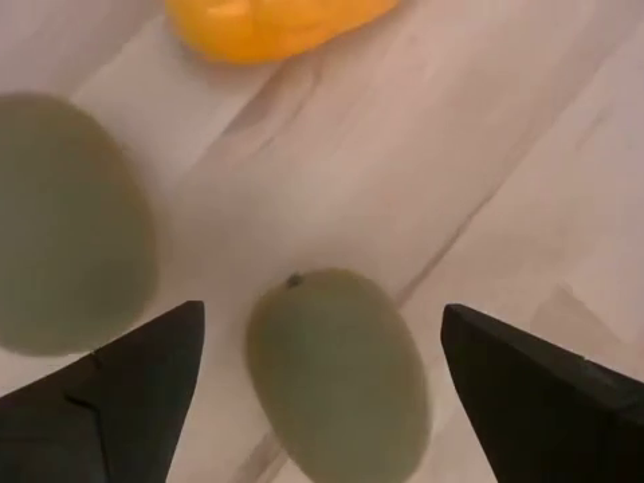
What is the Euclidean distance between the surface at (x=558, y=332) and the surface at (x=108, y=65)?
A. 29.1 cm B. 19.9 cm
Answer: B.
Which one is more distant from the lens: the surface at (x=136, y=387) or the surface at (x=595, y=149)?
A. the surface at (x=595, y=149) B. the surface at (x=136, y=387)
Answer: A.
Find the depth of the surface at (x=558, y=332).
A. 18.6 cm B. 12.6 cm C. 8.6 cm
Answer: A.
